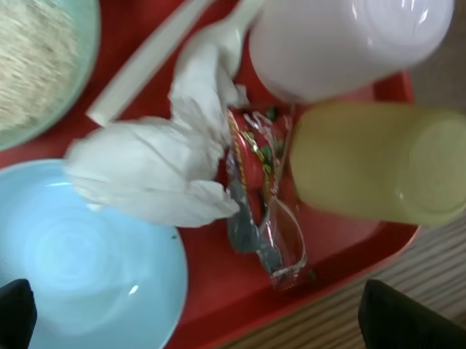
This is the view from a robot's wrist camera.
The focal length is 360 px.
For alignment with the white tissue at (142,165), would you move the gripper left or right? Left for the white tissue at (142,165).
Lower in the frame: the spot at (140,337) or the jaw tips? In the frame, the spot at (140,337) appears lower than the jaw tips.
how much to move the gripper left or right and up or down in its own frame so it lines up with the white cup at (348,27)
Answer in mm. Move 64 millimeters to the right and 61 millimeters up.
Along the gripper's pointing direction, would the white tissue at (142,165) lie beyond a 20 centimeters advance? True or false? false
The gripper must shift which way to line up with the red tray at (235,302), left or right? Hmm, right.
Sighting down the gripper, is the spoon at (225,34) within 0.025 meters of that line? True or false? false
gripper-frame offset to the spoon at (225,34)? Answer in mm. In the end effector's own frame, reaching the spoon at (225,34) takes a move of 15 millimeters to the right, 53 millimeters up and 153 millimeters forward.
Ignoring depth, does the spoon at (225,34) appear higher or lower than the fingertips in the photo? In the photo, the spoon at (225,34) appears higher than the fingertips.
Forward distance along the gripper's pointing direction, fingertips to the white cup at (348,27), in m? Approx. 0.093 meters.
